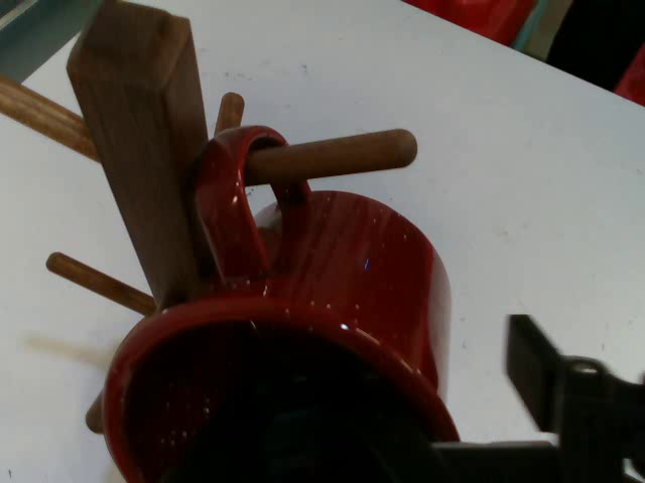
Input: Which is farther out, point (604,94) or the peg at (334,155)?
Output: Point (604,94).
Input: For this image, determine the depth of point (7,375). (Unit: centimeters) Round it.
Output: Approx. 41 cm.
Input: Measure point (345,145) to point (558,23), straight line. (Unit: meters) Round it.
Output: Approx. 1.04 m.
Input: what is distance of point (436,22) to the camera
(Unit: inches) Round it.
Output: Approx. 24 in.
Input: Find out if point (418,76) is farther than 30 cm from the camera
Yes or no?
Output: Yes.
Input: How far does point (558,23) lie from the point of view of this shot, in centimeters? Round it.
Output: Approx. 104 cm.
